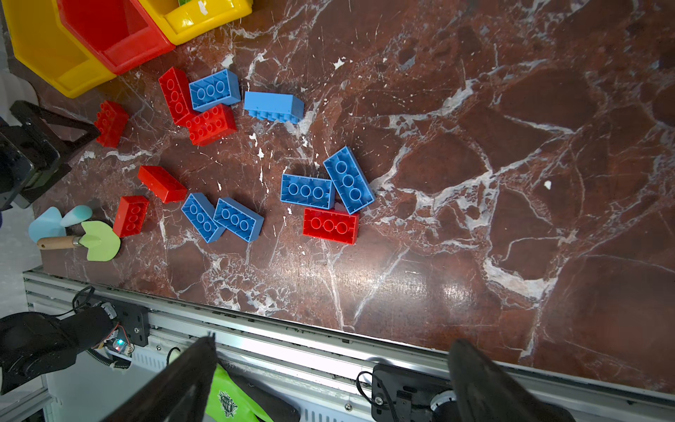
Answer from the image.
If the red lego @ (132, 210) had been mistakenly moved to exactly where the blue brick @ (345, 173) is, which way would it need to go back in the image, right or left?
left
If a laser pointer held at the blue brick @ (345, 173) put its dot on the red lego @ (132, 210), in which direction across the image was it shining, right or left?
left
